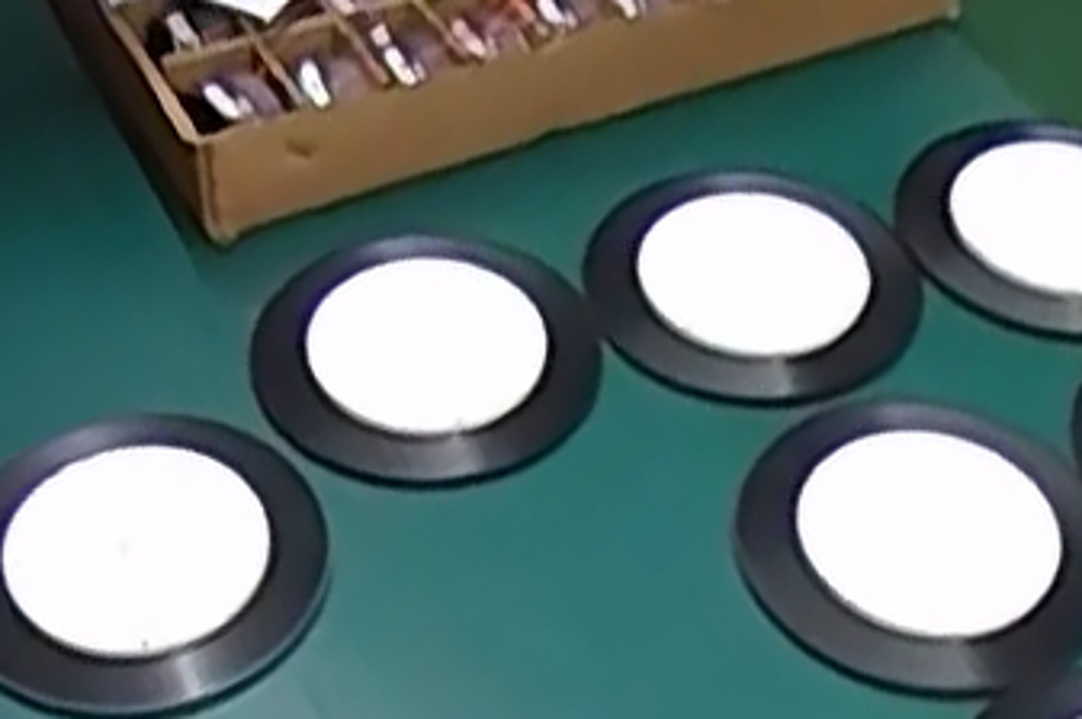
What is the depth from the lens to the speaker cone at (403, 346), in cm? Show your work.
Edges: (249, 362), (601, 362)
True size across the view: about 10.3 cm
Size in the image = 601 - 249 = 352 px
Focal length: about 1980 px
Depth = focal length * true size / size in the image = 1980 * 10.3 / 352 = 57.9 cm
